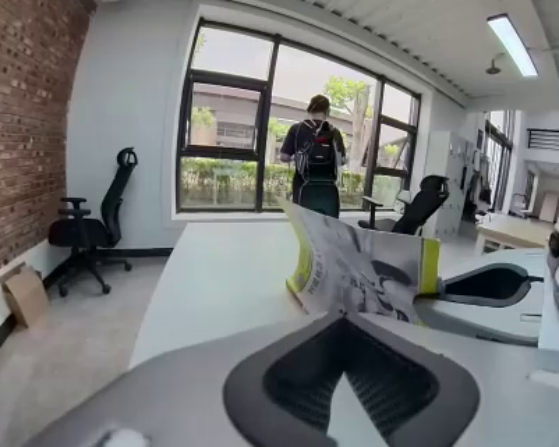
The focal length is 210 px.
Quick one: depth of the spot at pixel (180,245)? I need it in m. About 0.559 m from the camera.
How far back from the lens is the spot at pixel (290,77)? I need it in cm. The camera is 230.3 cm from the spot at pixel (290,77).
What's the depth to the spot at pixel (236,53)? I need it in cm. It's roughly 207.9 cm from the lens.
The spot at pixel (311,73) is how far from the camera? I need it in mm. 2340 mm.
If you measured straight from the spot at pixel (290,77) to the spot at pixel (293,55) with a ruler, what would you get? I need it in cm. They're about 30.8 cm apart.
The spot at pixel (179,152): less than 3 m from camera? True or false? true
